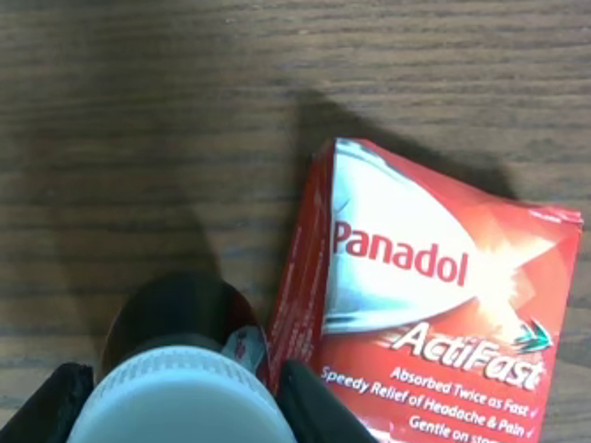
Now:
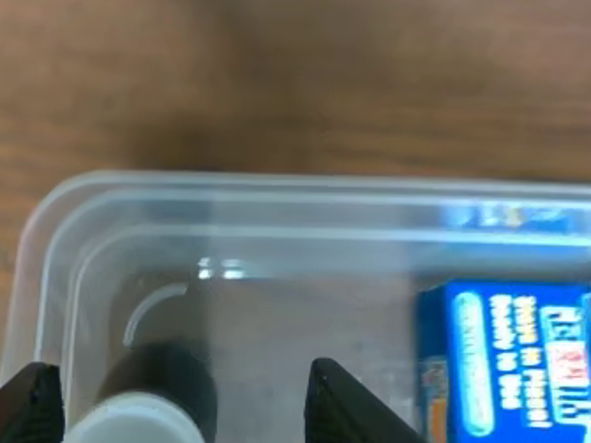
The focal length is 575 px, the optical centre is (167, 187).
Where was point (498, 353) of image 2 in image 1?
out of view
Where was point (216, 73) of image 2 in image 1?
out of view
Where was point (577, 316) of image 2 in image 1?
out of view
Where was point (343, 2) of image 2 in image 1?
out of view
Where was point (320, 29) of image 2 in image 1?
out of view
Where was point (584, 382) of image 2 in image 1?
out of view
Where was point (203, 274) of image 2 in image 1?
out of view
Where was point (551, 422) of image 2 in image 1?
out of view
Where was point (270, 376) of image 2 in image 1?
out of view
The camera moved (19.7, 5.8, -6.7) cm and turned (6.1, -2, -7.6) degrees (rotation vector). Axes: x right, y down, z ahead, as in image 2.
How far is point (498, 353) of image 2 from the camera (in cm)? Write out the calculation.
Same point in image 1: out of view, so can't triangulate
Depth ≈ 18.9 cm
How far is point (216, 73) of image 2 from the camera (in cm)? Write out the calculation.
Same point in image 1: out of view, so can't triangulate
Depth ≈ 25.2 cm
